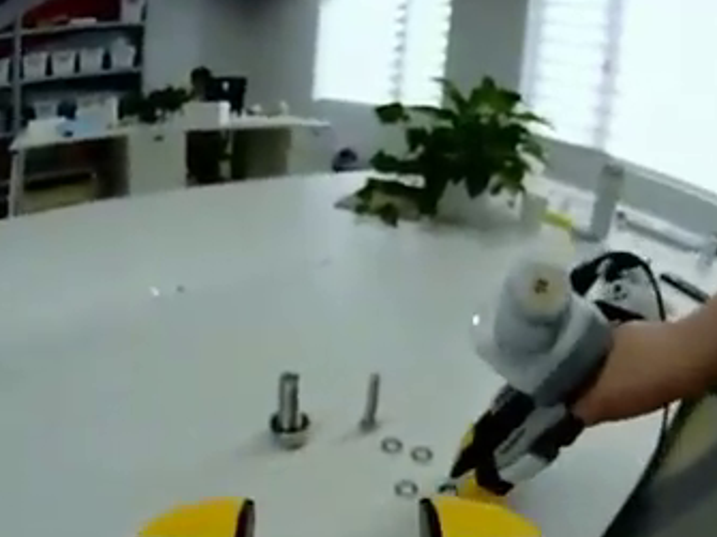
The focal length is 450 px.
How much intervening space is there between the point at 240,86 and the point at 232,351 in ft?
12.30

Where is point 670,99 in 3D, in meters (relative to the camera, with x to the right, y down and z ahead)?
(1.642, -0.911, 1.841)

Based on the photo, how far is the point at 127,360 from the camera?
449mm

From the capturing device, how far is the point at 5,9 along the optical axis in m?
3.33

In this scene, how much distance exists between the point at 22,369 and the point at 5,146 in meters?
5.20

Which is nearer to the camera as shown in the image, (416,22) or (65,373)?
(65,373)

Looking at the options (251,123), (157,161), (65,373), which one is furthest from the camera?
(251,123)

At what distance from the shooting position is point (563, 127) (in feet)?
7.79

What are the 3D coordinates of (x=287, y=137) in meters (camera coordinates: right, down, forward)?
(-0.552, -1.049, 3.491)

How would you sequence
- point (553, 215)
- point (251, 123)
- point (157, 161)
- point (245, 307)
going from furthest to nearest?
point (251, 123)
point (157, 161)
point (553, 215)
point (245, 307)

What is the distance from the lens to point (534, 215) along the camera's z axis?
43.59 inches

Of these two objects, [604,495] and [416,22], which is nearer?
[604,495]

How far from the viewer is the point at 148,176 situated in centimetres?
285.2

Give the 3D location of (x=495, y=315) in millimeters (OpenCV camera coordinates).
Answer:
(78, 26, 250)

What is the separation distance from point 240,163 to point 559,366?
14.046 feet

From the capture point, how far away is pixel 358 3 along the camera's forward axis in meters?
3.73

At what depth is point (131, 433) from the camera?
1.156 ft

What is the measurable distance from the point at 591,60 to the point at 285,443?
103.61 inches

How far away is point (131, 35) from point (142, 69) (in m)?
0.47

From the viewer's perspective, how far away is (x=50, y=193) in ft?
11.96

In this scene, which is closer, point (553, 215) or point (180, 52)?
point (553, 215)

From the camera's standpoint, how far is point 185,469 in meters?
0.33

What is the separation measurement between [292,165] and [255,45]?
8.904ft
